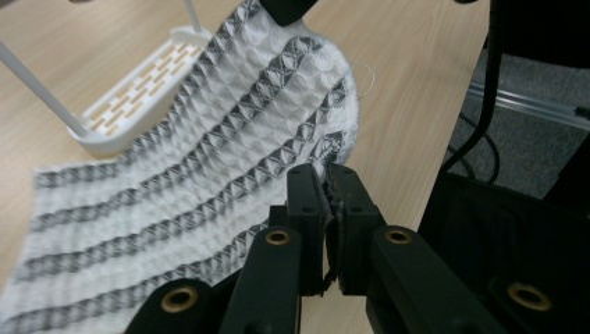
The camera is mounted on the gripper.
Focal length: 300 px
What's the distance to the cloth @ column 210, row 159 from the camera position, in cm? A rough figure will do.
21cm
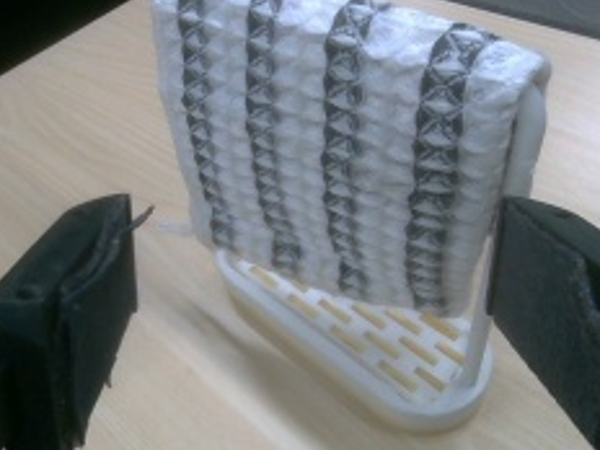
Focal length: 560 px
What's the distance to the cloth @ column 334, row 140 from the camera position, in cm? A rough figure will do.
19cm
